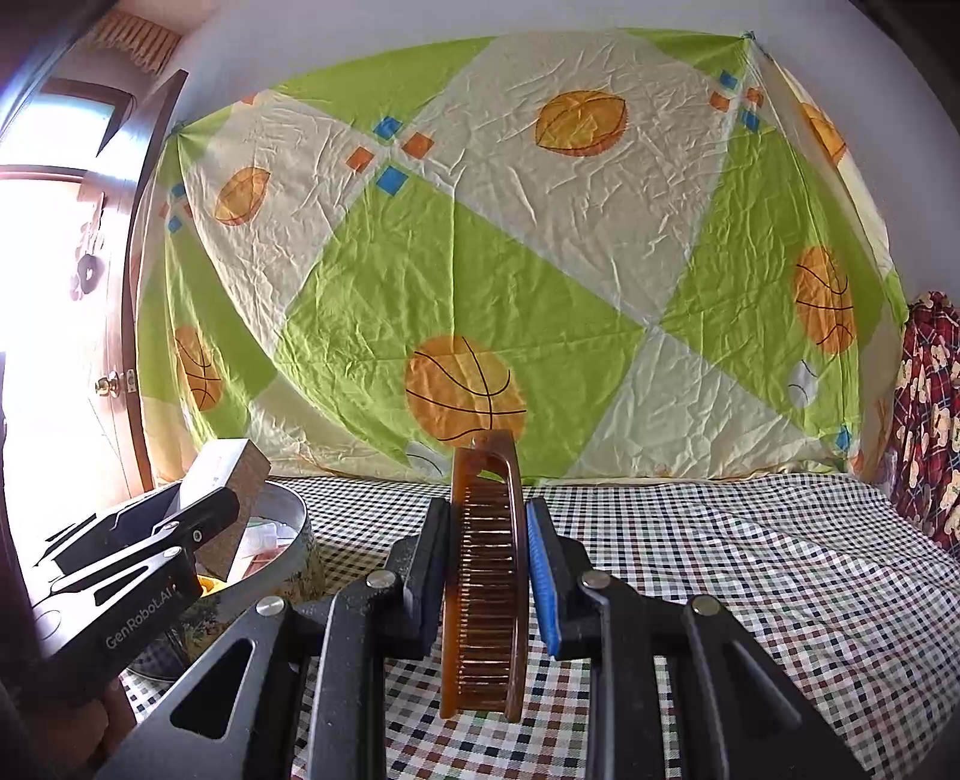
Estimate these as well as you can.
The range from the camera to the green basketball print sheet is 0.396m.
